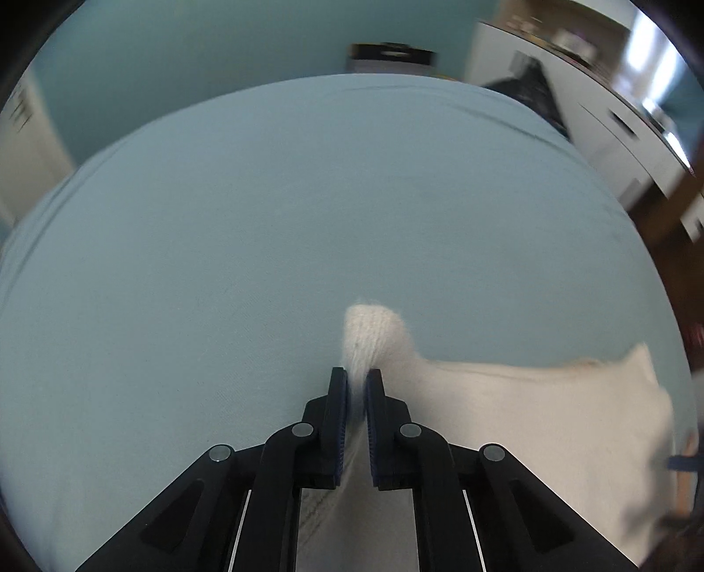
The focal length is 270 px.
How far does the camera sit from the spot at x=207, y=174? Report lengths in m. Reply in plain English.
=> In camera coordinates, the spot at x=207, y=174 has a depth of 0.265 m.
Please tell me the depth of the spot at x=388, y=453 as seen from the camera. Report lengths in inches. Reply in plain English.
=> The spot at x=388, y=453 has a depth from the camera of 2.7 in.
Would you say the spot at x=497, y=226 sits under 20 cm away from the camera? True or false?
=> False
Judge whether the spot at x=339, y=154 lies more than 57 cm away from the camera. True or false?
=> False
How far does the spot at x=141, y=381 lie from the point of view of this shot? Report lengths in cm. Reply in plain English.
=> In camera coordinates, the spot at x=141, y=381 has a depth of 16.6 cm.
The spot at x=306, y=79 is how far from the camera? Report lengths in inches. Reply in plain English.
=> The spot at x=306, y=79 sits 15.8 in from the camera.
